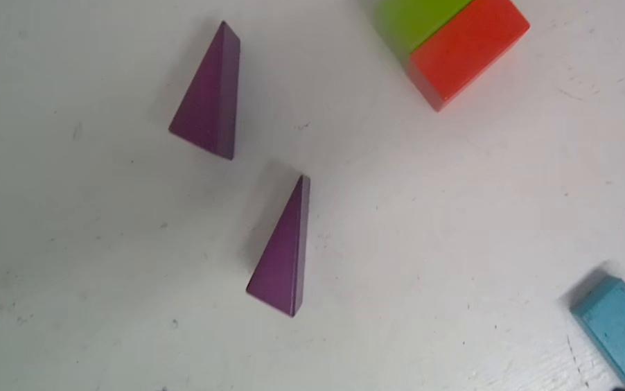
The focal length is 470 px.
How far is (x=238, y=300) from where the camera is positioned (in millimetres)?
263

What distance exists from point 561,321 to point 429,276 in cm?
7.5

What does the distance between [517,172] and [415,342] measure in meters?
0.103

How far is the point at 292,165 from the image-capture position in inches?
10.29

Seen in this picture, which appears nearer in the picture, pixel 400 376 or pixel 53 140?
pixel 400 376

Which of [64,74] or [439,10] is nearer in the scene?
[439,10]

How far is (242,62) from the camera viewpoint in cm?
26.7

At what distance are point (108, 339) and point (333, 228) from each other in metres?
0.128

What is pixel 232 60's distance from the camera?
25.5 centimetres

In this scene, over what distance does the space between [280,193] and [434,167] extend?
8.6 centimetres

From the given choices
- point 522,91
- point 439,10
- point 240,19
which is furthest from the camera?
point 240,19

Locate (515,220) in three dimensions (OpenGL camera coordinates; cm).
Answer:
(11.2, -1.3, -24.3)

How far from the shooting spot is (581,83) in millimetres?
239

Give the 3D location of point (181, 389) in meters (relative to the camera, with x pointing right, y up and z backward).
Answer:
(-0.064, -0.092, -0.267)

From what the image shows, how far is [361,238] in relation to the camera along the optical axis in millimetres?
255

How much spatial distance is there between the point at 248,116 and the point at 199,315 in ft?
0.335

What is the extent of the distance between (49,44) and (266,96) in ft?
0.403

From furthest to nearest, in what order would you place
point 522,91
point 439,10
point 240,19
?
point 240,19
point 522,91
point 439,10

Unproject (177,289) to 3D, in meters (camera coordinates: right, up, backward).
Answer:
(-0.068, -0.045, -0.268)

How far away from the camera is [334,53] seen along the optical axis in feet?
0.851

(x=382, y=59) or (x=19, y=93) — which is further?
(x=19, y=93)

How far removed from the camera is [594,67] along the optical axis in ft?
0.780

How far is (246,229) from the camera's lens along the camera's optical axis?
264mm
